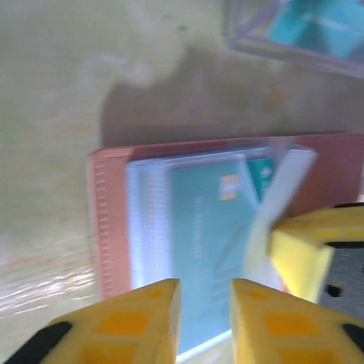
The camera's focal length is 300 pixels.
remaining stroke from the gripper tips to the teal credit card near (201, 220)	0.03 meters
